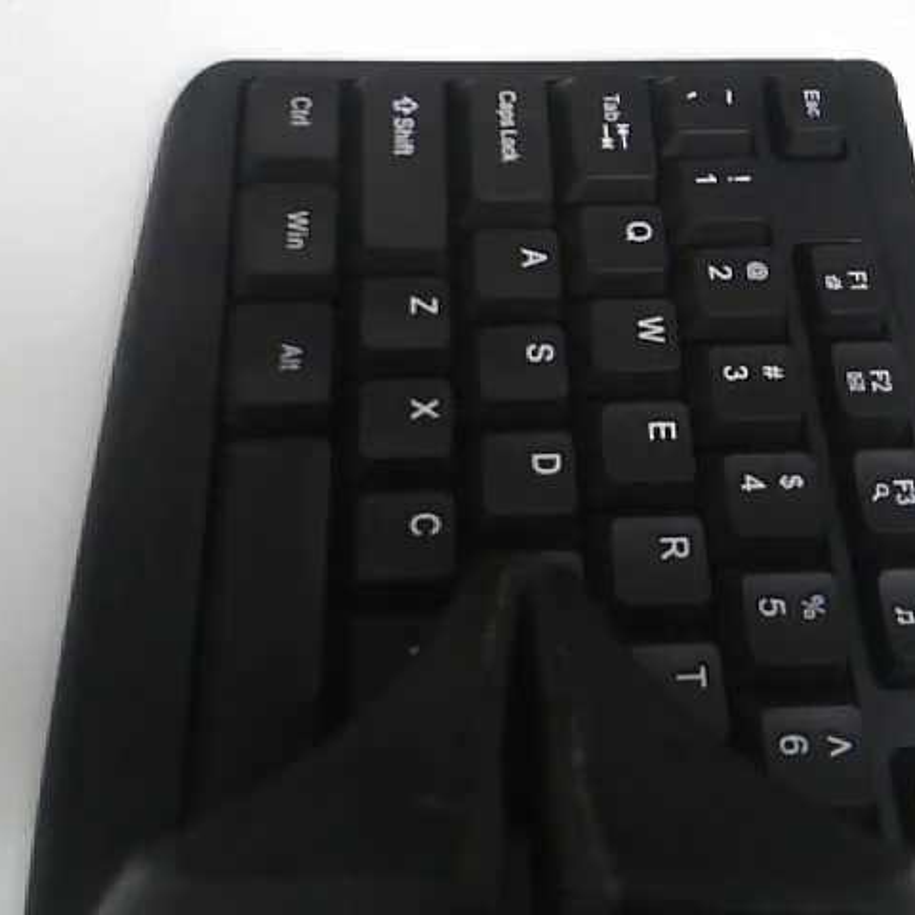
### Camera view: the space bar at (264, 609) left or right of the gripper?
Left

